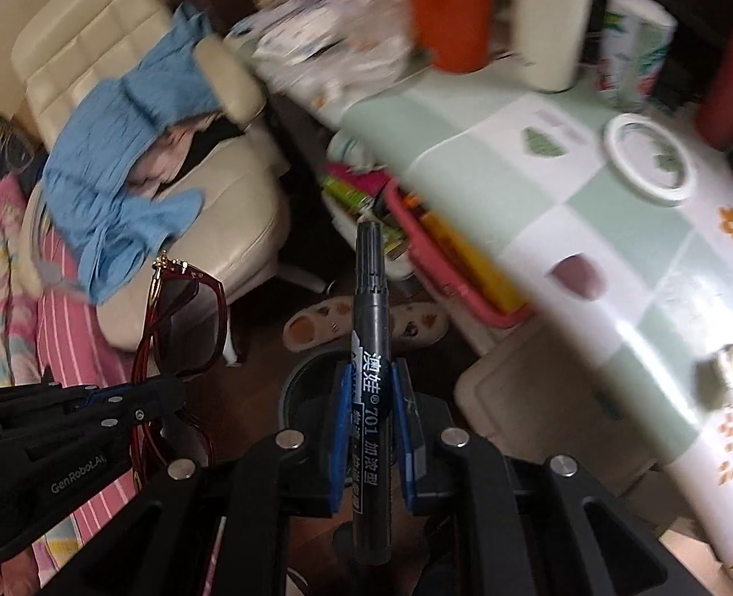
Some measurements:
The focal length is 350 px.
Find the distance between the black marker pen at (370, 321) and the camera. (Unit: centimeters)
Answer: Its depth is about 11.8 centimeters.
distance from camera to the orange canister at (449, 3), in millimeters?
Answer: It's 220 millimeters away.
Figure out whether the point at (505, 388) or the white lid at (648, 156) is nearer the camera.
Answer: It looks like the white lid at (648, 156) is nearer.
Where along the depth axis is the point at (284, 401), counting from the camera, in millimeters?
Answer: It's about 667 millimeters away.
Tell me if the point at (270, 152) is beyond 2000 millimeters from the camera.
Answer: no
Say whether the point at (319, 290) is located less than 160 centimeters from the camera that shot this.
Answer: yes
